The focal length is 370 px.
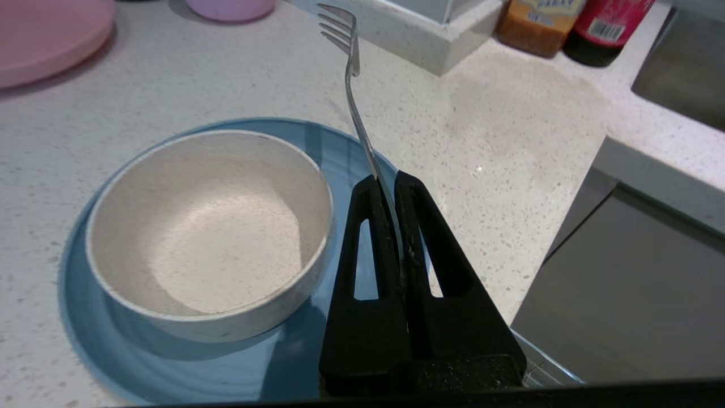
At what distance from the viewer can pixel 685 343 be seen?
1.557 feet

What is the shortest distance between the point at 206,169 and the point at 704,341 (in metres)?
0.609

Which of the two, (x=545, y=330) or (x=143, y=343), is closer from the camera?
(x=143, y=343)

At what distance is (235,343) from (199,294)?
39 mm

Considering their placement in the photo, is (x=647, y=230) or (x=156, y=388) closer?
(x=156, y=388)

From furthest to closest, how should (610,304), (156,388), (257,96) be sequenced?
(610,304)
(257,96)
(156,388)

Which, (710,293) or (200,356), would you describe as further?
(710,293)

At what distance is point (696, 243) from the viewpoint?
381mm

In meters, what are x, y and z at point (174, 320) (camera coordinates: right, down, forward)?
(-0.079, 0.047, 0.156)

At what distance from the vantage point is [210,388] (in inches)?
7.10

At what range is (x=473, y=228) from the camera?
10.30 inches

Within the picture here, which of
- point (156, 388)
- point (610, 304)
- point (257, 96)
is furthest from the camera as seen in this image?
point (610, 304)

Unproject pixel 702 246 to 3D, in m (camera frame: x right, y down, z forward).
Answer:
(0.361, 0.038, 0.380)

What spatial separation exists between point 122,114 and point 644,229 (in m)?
0.536

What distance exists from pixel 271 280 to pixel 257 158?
0.077 metres

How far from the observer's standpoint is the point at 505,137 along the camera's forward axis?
0.325 meters

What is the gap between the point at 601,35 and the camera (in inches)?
15.31

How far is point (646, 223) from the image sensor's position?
399 mm

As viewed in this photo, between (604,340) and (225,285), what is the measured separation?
23.38 inches

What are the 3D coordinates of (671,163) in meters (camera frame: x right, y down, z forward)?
(0.281, -0.043, 0.325)

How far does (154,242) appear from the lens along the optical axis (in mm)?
223

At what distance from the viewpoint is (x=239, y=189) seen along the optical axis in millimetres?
248

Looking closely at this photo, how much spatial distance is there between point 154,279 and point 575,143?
1.148 feet
